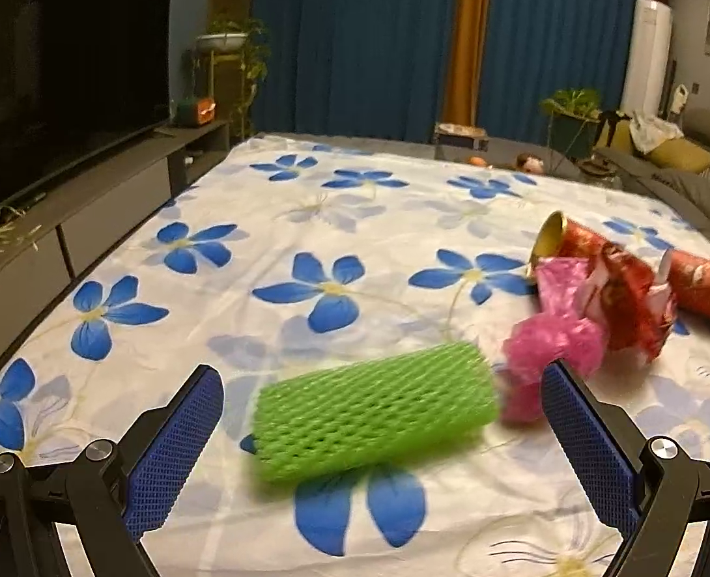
Is the spot at pixel (385, 397) nearer to the point the photo was taken from than the spot at pixel (127, 458)? nope
Which of the crumpled pink plastic wrapper and the spot at pixel (628, 120) is the camera farther from? Reply in plain English. Of the crumpled pink plastic wrapper and the spot at pixel (628, 120), the one farther from the camera is the spot at pixel (628, 120).
Tell me the distance from the viewpoint to the red foil wrapper at (635, 300). Reply in plain English. The estimated depth of the red foil wrapper at (635, 300) from the camera is 20.9 cm.
